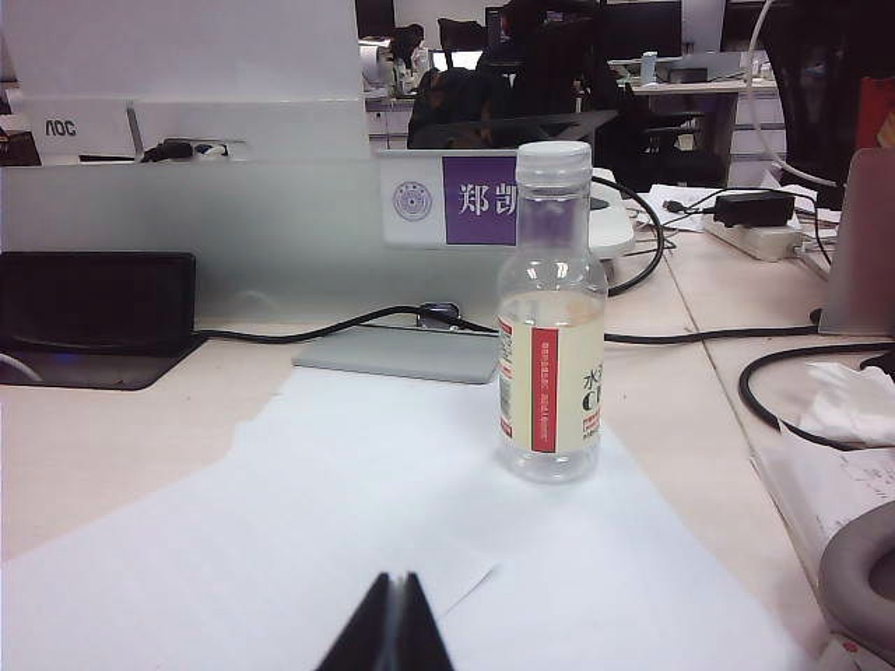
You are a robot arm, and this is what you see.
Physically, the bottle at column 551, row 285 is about 0.201 metres in length.
